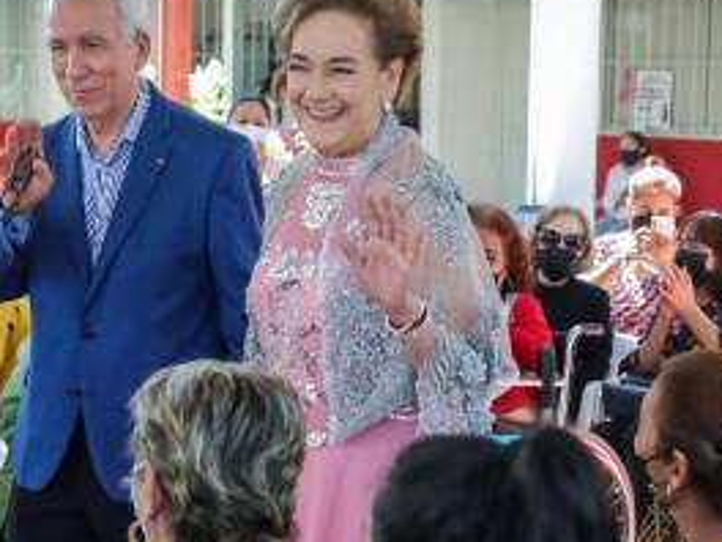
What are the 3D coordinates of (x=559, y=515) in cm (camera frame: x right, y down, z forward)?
(21, 27, 232)

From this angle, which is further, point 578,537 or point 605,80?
point 605,80

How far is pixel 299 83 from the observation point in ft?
12.1

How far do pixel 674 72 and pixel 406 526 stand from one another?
19.9 m

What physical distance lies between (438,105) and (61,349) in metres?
19.3

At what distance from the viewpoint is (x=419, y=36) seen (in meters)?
3.78

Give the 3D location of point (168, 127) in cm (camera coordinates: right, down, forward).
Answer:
(-36, -27, 397)

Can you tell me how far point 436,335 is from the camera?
3.55 metres

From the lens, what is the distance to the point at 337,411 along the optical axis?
365 centimetres

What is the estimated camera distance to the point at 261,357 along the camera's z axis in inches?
150

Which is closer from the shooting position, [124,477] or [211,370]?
[211,370]

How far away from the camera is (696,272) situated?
286 inches

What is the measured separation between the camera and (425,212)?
3.65 meters

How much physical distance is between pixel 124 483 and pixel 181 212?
517mm

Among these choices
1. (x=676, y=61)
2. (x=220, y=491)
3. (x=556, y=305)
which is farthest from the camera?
(x=676, y=61)

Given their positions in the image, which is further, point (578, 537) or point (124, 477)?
point (124, 477)

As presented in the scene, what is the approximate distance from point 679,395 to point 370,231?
56 cm

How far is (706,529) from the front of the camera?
3.34m

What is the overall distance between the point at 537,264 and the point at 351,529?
3600 mm

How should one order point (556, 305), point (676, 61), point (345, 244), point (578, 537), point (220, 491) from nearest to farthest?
1. point (578, 537)
2. point (220, 491)
3. point (345, 244)
4. point (556, 305)
5. point (676, 61)

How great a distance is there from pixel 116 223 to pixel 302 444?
1203 millimetres

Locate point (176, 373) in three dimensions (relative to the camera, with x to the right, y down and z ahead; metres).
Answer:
(-0.25, 0.14, 2.86)

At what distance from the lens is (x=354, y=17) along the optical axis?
11.9 feet
